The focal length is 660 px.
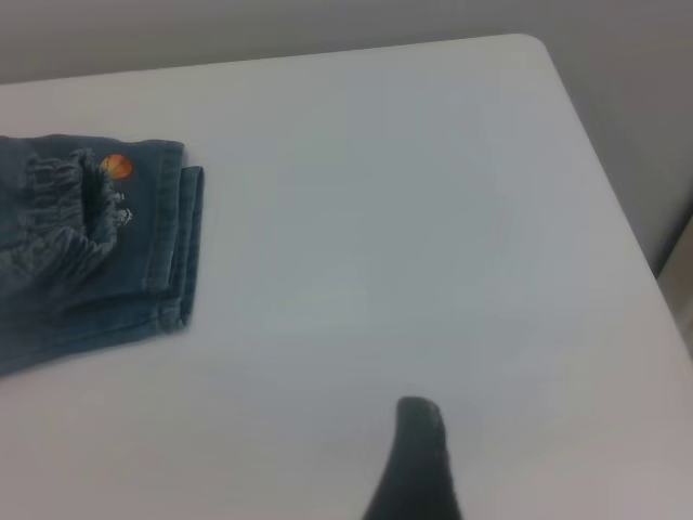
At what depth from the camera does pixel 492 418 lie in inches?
18.03

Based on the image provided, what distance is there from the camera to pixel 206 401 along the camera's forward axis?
47.2 cm

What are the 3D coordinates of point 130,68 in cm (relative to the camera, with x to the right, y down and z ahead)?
(-25.4, -23.8, 80.3)

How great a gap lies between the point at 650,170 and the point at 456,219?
0.534 m

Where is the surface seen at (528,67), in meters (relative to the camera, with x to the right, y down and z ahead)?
(0.199, -0.210, 0.703)

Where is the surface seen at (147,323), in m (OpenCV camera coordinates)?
(-0.148, 0.045, 0.507)

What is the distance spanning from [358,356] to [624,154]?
631 mm

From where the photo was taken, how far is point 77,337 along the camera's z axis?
1.642 feet

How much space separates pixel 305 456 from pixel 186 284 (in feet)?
0.571

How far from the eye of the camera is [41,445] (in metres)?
0.455

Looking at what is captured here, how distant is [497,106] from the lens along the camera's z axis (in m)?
0.667

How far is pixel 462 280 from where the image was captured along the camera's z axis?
533 millimetres

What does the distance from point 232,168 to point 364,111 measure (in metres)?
0.150

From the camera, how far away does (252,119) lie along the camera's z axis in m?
0.671

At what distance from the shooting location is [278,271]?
0.544 meters

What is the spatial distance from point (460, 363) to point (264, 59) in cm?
49.0

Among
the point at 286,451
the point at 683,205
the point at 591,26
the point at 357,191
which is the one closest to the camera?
the point at 286,451

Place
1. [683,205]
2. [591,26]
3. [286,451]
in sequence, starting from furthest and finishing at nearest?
[683,205]
[591,26]
[286,451]

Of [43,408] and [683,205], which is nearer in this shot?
[43,408]

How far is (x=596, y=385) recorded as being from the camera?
18.57 inches

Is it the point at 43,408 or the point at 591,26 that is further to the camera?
the point at 591,26

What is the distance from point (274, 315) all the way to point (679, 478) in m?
0.301

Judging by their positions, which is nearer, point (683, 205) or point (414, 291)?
point (414, 291)
